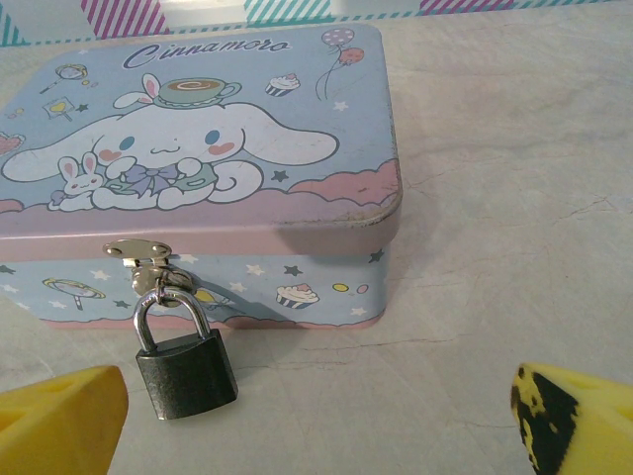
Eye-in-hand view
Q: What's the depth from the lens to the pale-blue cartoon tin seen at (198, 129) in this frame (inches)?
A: 5.9 in
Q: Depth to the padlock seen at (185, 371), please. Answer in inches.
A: 5.7 in
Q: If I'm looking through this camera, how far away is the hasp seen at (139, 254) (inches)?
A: 5.2 in
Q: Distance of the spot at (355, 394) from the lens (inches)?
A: 6.1 in
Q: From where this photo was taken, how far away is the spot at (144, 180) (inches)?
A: 5.3 in
